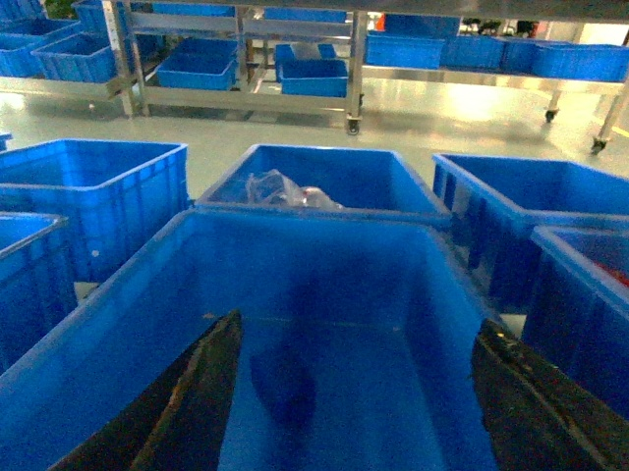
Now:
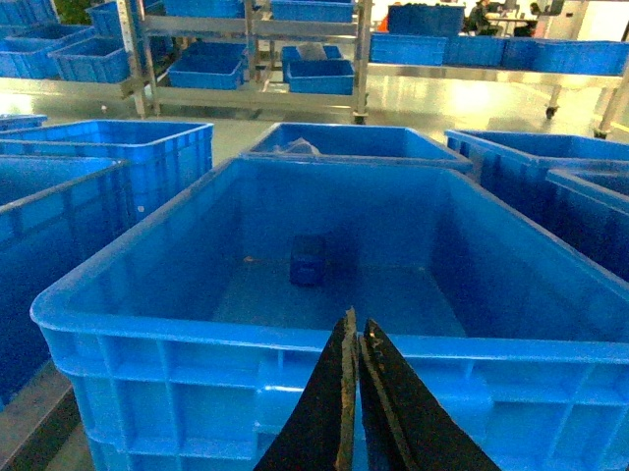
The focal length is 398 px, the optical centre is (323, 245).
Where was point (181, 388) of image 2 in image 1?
out of view
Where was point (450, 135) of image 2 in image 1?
[438, 162]
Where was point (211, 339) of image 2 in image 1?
out of view
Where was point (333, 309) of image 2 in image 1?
[288, 386]
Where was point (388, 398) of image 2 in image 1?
on the gripper
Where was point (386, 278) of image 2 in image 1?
[354, 344]
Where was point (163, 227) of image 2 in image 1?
[62, 351]
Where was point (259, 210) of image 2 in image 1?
[217, 266]
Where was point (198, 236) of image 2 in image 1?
[125, 330]
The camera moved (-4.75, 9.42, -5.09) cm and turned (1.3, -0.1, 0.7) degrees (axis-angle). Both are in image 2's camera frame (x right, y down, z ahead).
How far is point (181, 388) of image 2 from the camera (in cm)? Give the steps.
Same point in image 1: out of view, so can't triangulate
Estimated depth ≈ 19.5 cm
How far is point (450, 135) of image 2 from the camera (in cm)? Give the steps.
Same point in image 1: (438, 162)
Lens distortion: small
Without the rotation = (438, 162) rotated by (-1.3, 0.1, -0.7) degrees = (437, 170)
Shift in y = 170 - 135 = 35 px
Pixels from centre = 170 - 245 = -75 px
Depth = (focal length · move down - pixels from centre · move ahead) / shift = (398 · 9.42 - (-75) · (-5.09)) / 35 = (3749.16 - 381.75) / 35 = 3367.41 / 35 = 96.2 cm
